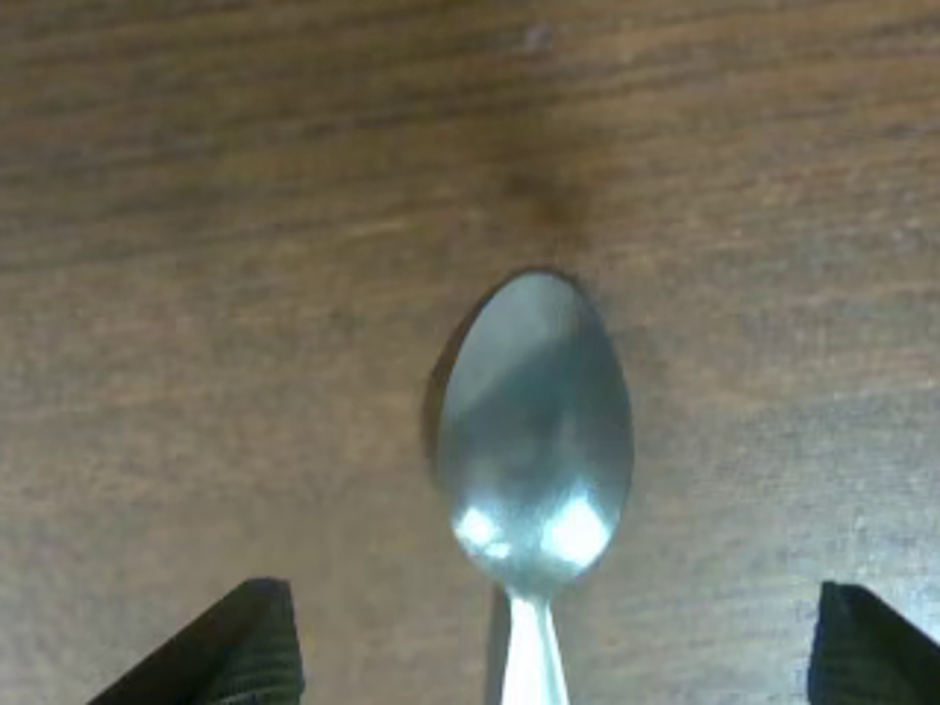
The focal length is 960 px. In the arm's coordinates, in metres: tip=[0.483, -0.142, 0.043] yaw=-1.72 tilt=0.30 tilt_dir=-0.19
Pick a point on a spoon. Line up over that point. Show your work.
Spoon: at (536, 400)
Where the gripper would land: (541, 484)
Error right in the image ≈ -0.001 m
Error up in the image ≈ 0.012 m
Image right, in the arm's axes = (cos(yaw), sin(yaw)) = (cos(-1.72), sin(-1.72)) = (-0.149, -0.989)
Image up, in the arm's axes = (-sin(yaw), cos(yaw)) = (0.989, -0.149)
Move = error right × image right + error up × image up = -0.001 × (-0.149, -0.989) + 0.012 × (0.989, -0.149) = (0.012, -0.001) m
New position = tip + move = (0.483, -0.142) + (0.012, -0.001) = (0.495, -0.143) m
Distance to move = √(0.012² + (-0.001)²) = 0.012 m
Lined up before the move (within 0.02 m)? 0.012 < 0.02, so yes
